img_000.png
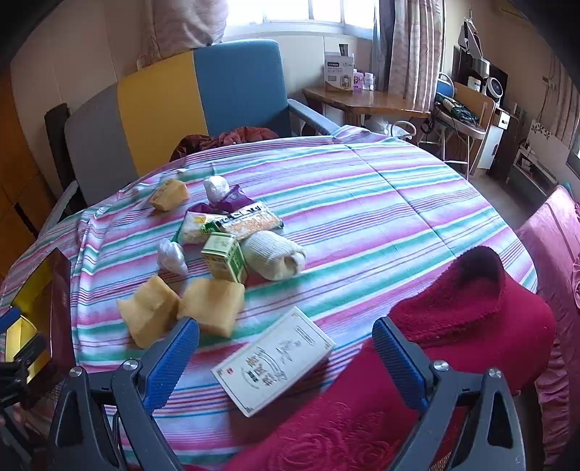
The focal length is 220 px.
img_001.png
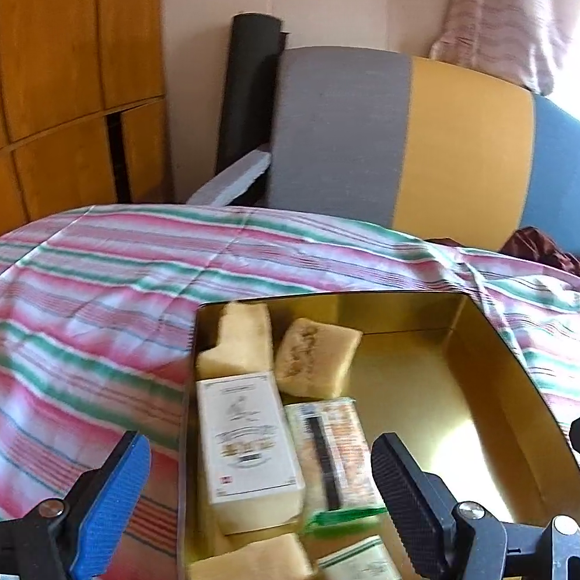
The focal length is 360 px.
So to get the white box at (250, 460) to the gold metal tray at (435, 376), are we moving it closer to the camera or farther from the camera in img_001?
Farther
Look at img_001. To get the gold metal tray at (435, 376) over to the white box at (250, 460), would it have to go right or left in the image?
Left
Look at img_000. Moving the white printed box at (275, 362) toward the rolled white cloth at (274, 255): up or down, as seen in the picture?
Up
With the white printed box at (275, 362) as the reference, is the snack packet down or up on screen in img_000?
Up
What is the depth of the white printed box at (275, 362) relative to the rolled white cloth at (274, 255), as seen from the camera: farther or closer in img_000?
Closer
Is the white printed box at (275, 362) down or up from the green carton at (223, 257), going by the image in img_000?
Down
